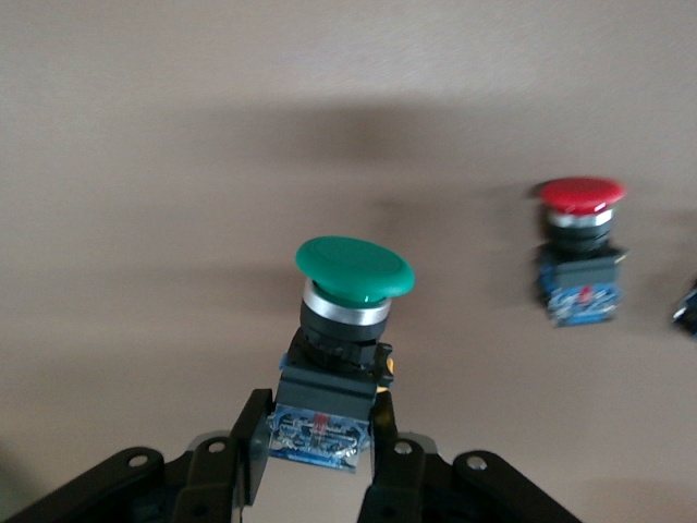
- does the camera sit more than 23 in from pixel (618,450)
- no
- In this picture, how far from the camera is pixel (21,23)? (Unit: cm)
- 23 cm
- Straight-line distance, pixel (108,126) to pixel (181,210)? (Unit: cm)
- 6 cm
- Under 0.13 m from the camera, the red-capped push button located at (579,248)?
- no
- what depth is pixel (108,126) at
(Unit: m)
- 0.24 m
